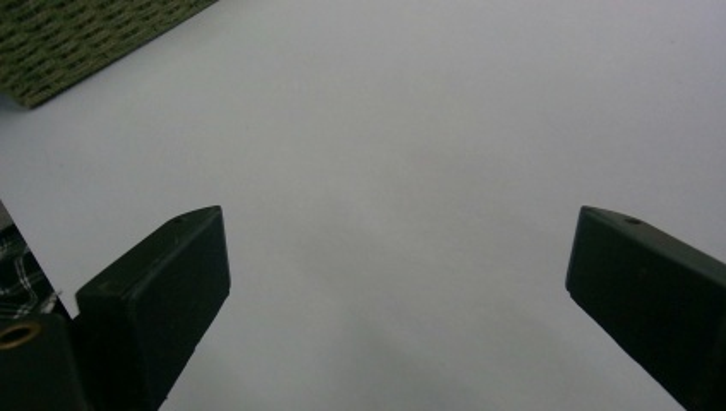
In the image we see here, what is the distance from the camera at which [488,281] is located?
0.20 m

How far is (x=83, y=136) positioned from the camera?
313 millimetres

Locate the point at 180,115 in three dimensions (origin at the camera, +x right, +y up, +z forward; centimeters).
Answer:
(-15.2, 7.5, 31.1)

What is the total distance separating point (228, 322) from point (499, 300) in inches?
5.74

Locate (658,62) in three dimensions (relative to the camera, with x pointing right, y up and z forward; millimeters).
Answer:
(214, 103, 267)

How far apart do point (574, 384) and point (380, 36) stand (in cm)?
29.6

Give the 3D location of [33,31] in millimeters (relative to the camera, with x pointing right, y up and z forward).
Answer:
(-283, 149, 319)

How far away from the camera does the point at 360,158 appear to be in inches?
10.13

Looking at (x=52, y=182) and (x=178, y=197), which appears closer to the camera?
(x=178, y=197)

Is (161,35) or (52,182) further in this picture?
(161,35)

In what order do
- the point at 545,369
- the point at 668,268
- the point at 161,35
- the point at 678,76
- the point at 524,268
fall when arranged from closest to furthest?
the point at 668,268, the point at 545,369, the point at 524,268, the point at 678,76, the point at 161,35

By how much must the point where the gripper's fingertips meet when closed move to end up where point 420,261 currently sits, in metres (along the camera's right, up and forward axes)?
(0.024, -0.025, 0.097)

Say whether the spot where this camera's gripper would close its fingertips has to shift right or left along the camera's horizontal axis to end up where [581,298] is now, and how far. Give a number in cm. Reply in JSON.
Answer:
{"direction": "right", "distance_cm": 4.5}

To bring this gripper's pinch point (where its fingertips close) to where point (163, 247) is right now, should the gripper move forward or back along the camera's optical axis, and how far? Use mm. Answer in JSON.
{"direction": "back", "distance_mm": 39}

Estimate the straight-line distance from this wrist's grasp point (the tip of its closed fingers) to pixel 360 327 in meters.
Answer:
0.10

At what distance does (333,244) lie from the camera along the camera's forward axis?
0.733 ft

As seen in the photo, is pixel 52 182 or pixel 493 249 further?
pixel 52 182

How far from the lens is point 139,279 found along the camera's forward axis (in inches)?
2.45

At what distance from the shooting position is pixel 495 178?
23.3 cm

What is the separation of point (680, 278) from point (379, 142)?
0.685 feet

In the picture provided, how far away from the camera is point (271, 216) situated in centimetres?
24.1

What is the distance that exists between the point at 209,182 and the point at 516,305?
0.697 feet

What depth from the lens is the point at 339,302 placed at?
7.99 inches

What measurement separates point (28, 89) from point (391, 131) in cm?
33.1

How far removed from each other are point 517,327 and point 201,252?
159 mm

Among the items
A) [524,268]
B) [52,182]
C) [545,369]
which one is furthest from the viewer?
[52,182]

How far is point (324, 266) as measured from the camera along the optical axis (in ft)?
0.71
